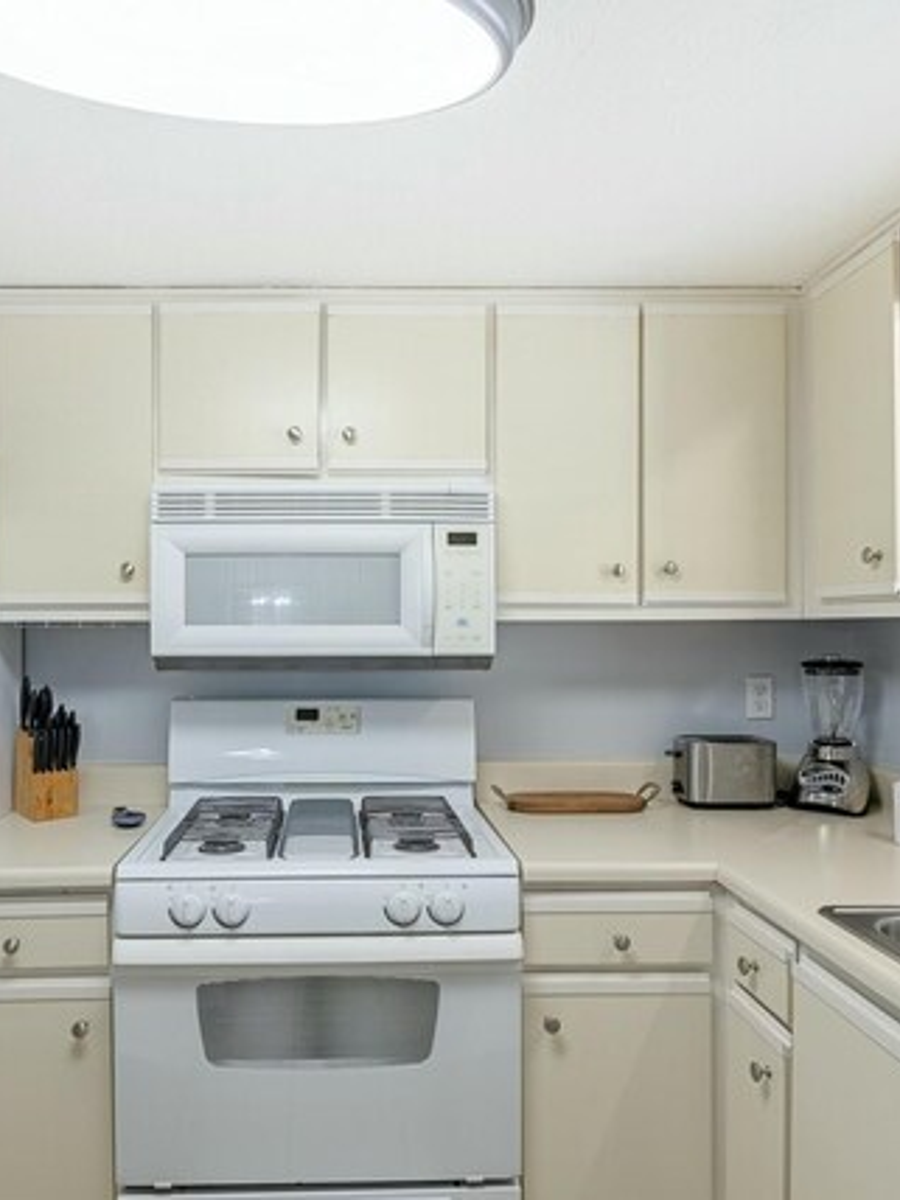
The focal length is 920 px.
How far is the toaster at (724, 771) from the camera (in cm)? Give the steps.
Opposite edges: (671, 771), (778, 771)
True size: about 27.4 cm
Size in the image = 778 - 671 = 107 px
Depth = focal length * true size / size in the image = 920 * 27.4 / 107 = 235.6 cm
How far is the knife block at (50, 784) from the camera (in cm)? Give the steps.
Opposite edges: (29, 732), (29, 821)
True size: about 22.3 cm
Size in the image = 821 - 732 = 89 px
Depth = focal length * true size / size in the image = 920 * 22.3 / 89 = 230.5 cm
